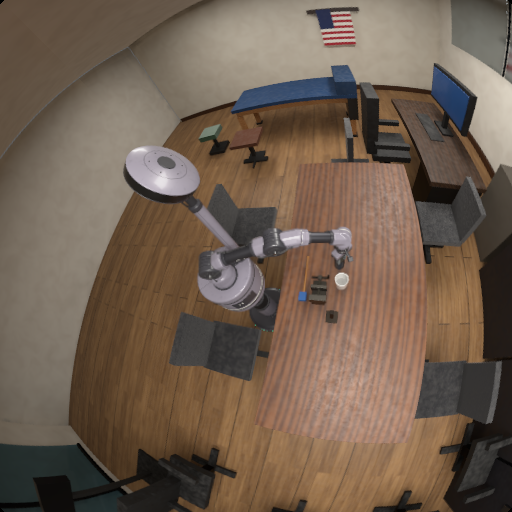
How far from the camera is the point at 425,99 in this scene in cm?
285.7

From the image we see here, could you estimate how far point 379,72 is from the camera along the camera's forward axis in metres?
3.016

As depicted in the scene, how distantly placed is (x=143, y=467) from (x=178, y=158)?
370.1 centimetres

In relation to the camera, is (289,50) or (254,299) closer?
(254,299)

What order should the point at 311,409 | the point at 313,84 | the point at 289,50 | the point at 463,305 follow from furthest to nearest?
1. the point at 289,50
2. the point at 313,84
3. the point at 463,305
4. the point at 311,409

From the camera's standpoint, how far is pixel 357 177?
1695mm

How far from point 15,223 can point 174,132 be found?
4834 millimetres

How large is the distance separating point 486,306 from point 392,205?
5.371 ft

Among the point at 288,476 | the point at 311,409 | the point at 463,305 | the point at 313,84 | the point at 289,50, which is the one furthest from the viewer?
the point at 289,50

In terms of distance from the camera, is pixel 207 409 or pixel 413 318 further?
pixel 207 409

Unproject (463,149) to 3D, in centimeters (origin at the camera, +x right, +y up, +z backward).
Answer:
(226.8, 116.4, -137.1)

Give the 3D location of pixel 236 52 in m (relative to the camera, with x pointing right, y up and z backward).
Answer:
(-0.444, 4.638, -3.372)

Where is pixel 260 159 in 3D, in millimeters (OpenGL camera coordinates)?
(72, 1543, -3229)

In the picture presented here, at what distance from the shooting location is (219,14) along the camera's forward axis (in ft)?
8.005

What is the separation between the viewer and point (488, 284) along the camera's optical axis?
51.59 inches

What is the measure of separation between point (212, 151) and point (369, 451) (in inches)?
198.63

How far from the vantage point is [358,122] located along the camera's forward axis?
307.0cm

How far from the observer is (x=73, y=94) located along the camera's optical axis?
2393mm

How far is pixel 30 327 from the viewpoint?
220.3 cm

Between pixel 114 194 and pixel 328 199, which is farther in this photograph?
pixel 114 194

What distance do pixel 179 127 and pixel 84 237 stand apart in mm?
4140

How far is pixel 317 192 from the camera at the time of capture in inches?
69.51

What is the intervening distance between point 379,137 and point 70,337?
20.143 feet
